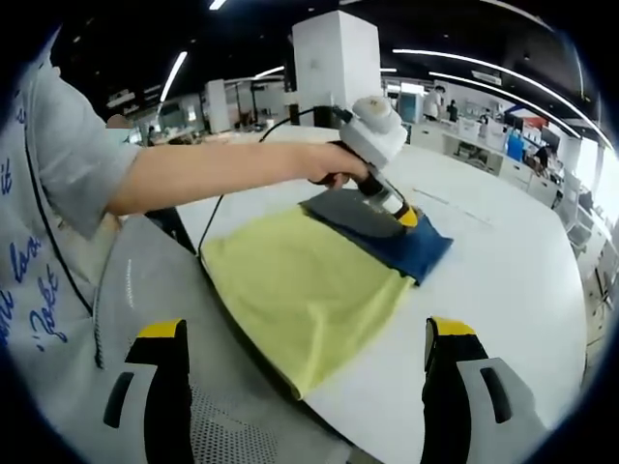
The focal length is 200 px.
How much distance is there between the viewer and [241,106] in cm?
562.0

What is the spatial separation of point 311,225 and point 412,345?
11.70 inches

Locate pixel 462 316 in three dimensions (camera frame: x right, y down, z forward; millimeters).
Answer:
(236, 127, 223)

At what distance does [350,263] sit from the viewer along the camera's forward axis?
0.334 meters

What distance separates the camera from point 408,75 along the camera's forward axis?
4.338 metres

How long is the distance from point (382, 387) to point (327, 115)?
2.979 m

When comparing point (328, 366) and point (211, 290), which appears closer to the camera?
point (328, 366)

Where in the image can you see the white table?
[522, 280]

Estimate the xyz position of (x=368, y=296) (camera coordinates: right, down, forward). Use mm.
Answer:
(89, 91, 275)

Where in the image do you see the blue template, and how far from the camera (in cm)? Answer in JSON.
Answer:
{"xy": [411, 251], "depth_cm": 33.6}

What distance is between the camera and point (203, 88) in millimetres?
4619

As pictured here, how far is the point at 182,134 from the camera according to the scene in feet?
14.221

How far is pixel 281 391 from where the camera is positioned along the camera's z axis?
181mm

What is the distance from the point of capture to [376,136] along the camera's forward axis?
205 mm

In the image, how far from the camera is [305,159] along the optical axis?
22.2 cm

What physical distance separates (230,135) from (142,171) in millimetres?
1457

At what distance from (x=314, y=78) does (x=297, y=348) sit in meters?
3.465

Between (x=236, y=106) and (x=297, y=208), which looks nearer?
(x=297, y=208)

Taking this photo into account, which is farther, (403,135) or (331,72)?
(331,72)
